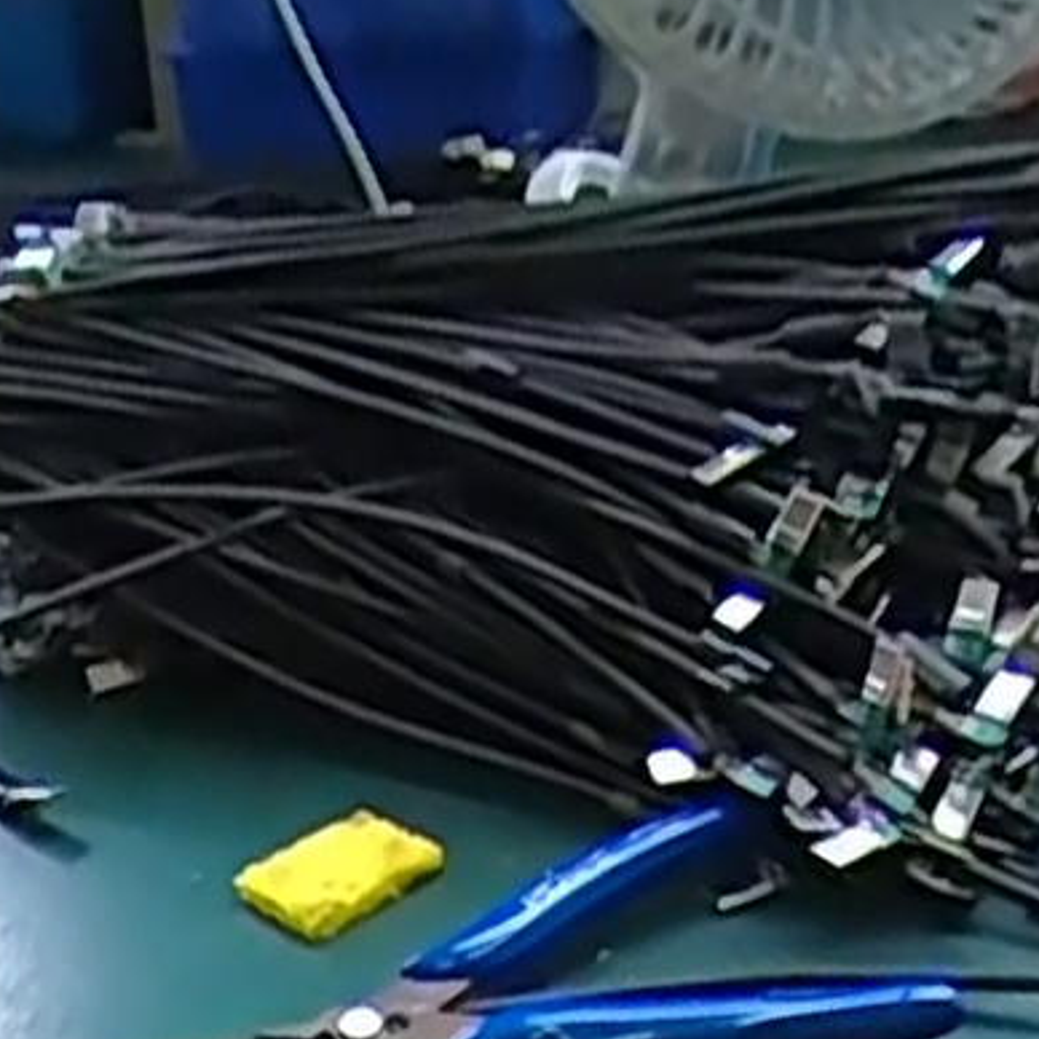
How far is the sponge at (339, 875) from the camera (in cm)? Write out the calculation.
Opposite edges: (259, 916), (419, 832)
Physical size ≈ 4.0 cm
Apparent size = √((419 - 259)² + (916 - 832)²) = 181 px
Focal length ≈ 2000 px
Depth = focal length · physical size / apparent size = 2000 · 4.0 / 181 = 44.2 cm
